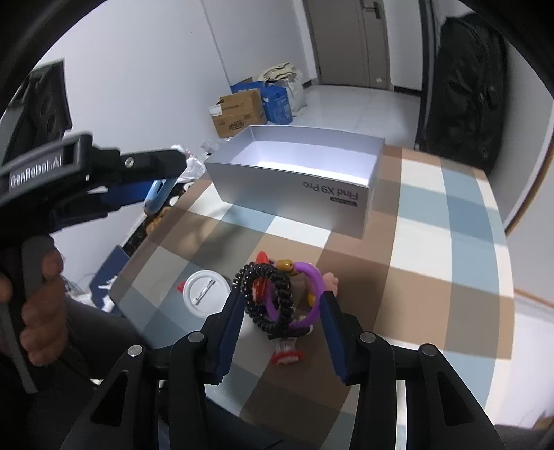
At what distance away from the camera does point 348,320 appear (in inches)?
3.44

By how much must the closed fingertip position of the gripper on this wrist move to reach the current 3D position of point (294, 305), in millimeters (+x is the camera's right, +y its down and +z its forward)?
(8, 16, 39)

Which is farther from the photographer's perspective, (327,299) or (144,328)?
(144,328)

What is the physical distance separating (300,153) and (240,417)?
11.50 inches

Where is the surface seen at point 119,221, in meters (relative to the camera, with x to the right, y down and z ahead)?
(-0.763, -0.092, 0.777)

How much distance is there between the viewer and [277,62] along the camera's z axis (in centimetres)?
137.6

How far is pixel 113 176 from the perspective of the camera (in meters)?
0.08

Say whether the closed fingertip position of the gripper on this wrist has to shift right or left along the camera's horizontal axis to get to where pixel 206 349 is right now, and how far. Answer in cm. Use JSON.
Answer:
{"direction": "left", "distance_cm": 3.0}

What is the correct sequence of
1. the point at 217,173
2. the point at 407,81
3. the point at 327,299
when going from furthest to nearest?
the point at 407,81
the point at 217,173
the point at 327,299

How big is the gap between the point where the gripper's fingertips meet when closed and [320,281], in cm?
2.7

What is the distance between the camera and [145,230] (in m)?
0.88

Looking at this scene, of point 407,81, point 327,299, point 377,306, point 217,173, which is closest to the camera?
point 327,299

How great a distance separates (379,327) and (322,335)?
45 millimetres

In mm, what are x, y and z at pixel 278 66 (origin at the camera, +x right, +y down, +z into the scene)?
(-33, -1209, 1119)

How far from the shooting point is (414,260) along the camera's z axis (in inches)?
6.59

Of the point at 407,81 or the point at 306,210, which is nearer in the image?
the point at 306,210

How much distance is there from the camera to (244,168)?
196mm

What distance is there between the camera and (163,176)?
10.9 centimetres

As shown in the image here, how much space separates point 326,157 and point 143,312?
0.919 feet

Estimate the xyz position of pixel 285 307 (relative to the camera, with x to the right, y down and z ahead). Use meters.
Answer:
(0.001, 0.042, 0.128)

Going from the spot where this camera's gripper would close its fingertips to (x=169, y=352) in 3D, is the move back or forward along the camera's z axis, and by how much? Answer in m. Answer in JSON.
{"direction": "back", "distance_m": 0.061}

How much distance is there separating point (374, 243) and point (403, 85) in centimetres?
244.9

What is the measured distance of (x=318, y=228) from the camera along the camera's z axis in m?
0.21

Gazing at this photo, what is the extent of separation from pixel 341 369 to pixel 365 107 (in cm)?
185.8

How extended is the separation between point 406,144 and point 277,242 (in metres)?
1.20

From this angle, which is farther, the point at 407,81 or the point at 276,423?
the point at 407,81

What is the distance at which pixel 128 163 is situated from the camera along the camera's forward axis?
0.09 m
